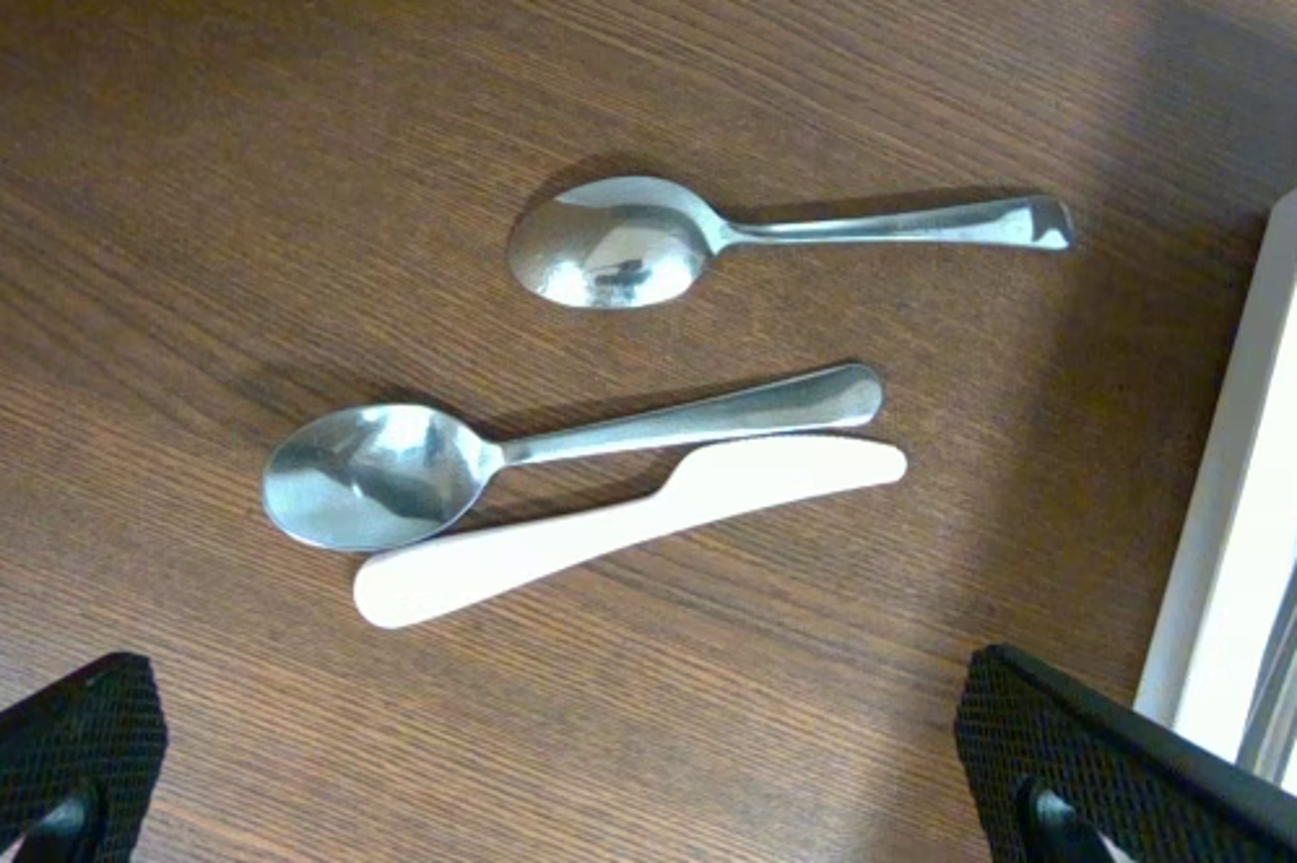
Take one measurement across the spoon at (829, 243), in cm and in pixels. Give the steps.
True span ~ 19.0 cm
Edges: (510, 243), (1069, 243)
Span in pixels = 1069 - 510 = 559 px
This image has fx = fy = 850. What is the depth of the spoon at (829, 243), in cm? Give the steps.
Depth = focal length * true span / span in pixels = 850 * 19.0 / 559 = 28.9 cm
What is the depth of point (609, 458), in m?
0.26
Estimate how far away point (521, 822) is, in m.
0.24
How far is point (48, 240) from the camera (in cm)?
25.3
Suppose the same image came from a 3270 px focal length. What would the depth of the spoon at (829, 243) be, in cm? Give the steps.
Depth = focal length * true span / span in pixels = 3270 * 19.0 / 559 = 111.1 cm
